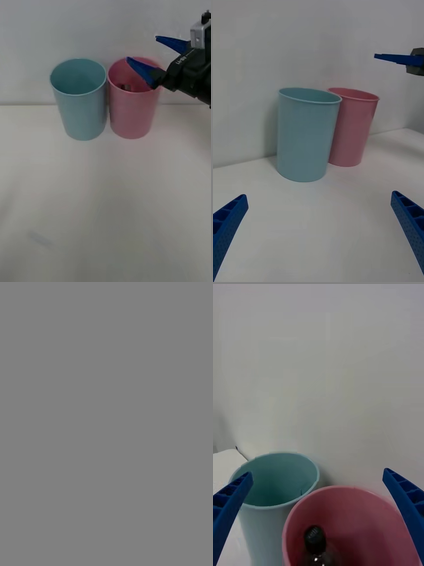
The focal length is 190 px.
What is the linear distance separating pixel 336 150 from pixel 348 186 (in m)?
0.122

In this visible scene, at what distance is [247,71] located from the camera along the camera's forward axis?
1.598ft

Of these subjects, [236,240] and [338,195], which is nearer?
[236,240]

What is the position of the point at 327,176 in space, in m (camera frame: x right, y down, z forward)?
(0.026, 0.099, 0.544)

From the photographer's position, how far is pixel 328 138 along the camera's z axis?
0.484 metres

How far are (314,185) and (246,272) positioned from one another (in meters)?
0.253

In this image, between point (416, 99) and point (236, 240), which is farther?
point (416, 99)

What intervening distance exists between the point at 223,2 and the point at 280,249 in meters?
0.505

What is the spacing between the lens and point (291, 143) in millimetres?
464

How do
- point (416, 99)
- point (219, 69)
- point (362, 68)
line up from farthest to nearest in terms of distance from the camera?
point (416, 99)
point (362, 68)
point (219, 69)

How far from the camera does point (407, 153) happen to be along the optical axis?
29.17 inches

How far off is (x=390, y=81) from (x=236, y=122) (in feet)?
2.095

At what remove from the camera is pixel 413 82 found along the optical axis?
923 mm

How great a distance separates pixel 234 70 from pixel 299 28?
209 millimetres

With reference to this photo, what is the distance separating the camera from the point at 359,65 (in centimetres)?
68.9

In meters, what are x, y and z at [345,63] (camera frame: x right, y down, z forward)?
(0.094, -0.262, 0.651)

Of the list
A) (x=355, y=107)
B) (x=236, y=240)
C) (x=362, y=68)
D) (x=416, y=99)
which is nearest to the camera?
(x=236, y=240)

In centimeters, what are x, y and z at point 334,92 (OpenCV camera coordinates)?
(5.1, -16.0, 63.3)

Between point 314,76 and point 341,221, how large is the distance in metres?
0.425

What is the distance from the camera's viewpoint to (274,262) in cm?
30.0

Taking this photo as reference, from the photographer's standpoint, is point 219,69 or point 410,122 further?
point 410,122

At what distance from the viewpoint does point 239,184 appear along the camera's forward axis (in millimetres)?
461

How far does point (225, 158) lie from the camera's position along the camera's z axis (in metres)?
0.524
